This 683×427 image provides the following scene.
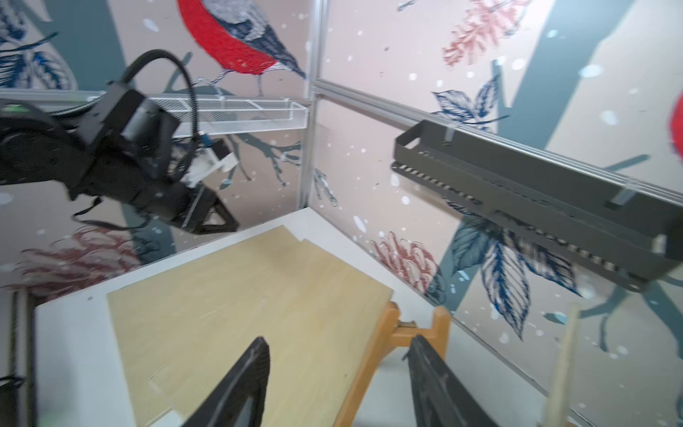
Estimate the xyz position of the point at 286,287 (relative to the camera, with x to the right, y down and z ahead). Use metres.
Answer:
(-0.137, 0.183, 0.616)

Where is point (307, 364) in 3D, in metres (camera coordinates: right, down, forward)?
(-0.064, 0.286, 0.479)

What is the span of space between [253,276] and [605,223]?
704 mm

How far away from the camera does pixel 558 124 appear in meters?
0.428

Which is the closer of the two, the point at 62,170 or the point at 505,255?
the point at 62,170

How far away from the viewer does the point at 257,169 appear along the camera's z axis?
0.786 meters

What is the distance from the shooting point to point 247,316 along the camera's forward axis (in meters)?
0.533

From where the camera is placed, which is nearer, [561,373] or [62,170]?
[561,373]

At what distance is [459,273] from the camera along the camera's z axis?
0.624 m

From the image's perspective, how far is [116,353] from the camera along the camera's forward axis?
0.438 metres

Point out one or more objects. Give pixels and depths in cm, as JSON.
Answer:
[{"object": "small wooden easel", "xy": [388, 333], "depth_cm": 30.6}]

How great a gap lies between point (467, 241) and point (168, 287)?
72.3 centimetres

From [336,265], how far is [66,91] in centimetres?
65.4

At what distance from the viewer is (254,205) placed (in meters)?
0.839

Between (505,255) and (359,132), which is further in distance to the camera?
(359,132)

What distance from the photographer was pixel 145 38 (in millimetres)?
472

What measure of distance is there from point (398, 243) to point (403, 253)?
3.0 centimetres

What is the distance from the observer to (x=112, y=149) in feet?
0.916
